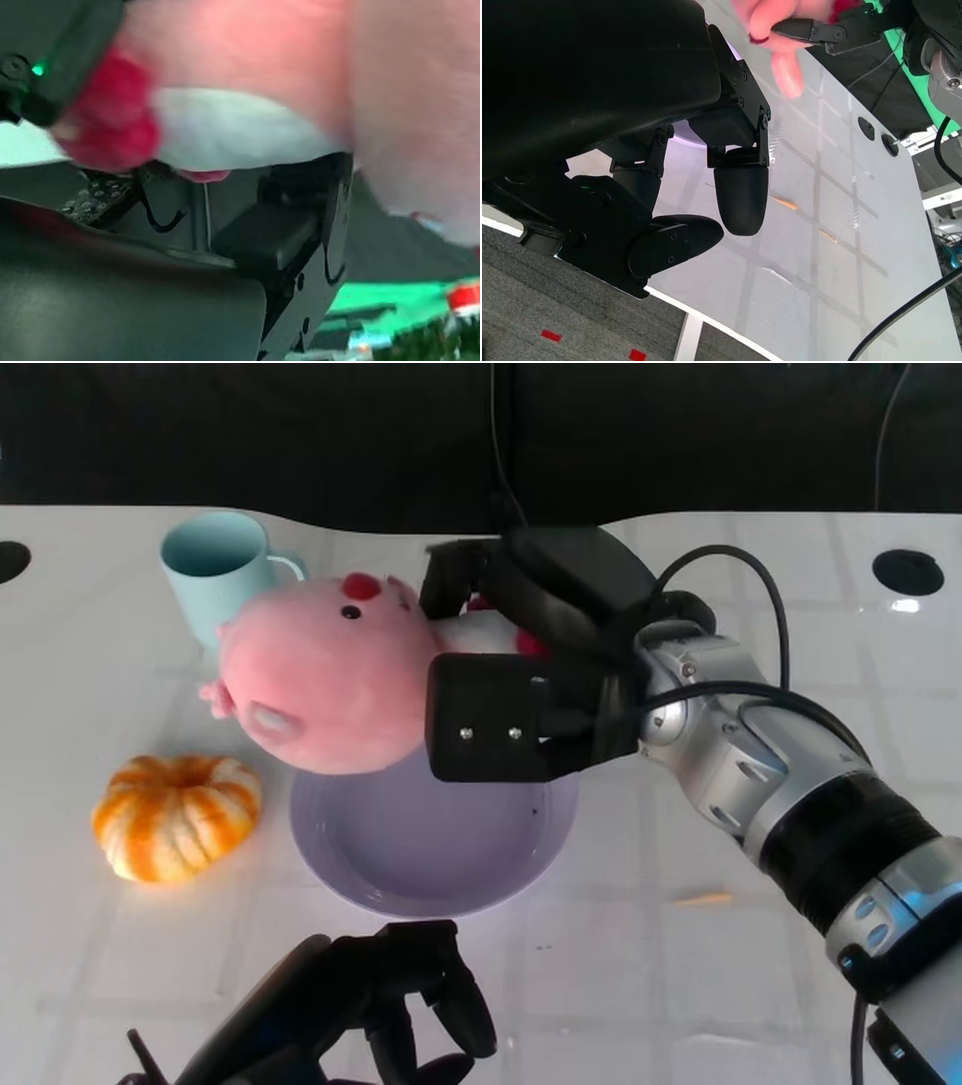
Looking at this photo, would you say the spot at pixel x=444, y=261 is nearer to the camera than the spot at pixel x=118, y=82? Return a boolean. false
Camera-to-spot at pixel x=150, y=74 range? 81 mm
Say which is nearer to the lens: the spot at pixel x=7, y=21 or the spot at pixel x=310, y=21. the spot at pixel x=7, y=21
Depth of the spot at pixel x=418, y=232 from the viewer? 925 mm
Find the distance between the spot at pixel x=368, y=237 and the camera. 892 mm
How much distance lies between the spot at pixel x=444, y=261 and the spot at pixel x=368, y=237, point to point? 169 mm
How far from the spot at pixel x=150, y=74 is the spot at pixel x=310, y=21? 30 mm
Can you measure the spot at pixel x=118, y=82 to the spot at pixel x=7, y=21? 19 mm
